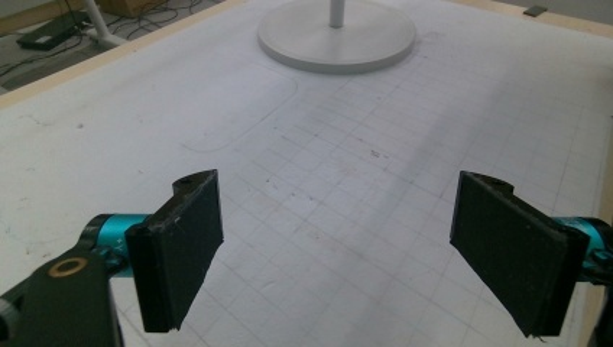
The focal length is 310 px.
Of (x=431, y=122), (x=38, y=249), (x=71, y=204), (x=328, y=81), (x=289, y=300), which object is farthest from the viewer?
(x=328, y=81)

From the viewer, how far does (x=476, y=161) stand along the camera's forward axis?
10.43 inches

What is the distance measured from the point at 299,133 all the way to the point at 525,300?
23.6 centimetres

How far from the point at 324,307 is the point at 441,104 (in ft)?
0.775

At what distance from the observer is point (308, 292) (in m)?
0.192

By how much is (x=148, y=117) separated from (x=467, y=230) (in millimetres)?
307

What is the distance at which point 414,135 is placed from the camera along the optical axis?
288 millimetres

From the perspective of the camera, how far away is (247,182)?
0.252m

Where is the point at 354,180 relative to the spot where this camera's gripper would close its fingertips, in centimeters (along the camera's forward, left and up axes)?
(13.9, -2.9, 0.2)

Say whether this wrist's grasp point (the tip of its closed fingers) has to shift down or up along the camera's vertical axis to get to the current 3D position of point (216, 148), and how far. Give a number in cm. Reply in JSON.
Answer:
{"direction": "up", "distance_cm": 2.9}

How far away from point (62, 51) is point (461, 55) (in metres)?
2.074

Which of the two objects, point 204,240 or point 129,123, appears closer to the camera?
point 204,240

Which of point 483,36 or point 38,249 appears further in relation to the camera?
point 483,36

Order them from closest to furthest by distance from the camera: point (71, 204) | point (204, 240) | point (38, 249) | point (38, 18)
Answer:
1. point (204, 240)
2. point (38, 249)
3. point (71, 204)
4. point (38, 18)

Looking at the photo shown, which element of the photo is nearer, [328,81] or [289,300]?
[289,300]

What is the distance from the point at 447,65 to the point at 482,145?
13.6 cm

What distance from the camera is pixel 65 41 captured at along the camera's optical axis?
176.8cm

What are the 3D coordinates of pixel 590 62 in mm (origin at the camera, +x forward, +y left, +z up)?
(370, -337, 130)

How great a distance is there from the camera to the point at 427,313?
18.3 cm

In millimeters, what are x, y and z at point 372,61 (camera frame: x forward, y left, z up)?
(354, -74, 126)

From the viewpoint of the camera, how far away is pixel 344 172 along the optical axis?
25.8 cm

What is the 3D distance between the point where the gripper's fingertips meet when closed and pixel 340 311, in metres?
0.104

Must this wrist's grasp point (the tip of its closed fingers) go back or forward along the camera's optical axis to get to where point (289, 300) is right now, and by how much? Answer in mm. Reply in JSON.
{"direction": "forward", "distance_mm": 76}

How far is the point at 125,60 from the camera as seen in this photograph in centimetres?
38.9

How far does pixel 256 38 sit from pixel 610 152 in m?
0.398

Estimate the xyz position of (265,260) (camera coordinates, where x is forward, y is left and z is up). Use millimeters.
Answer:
(207, 27, -58)

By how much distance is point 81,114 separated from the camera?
316 millimetres
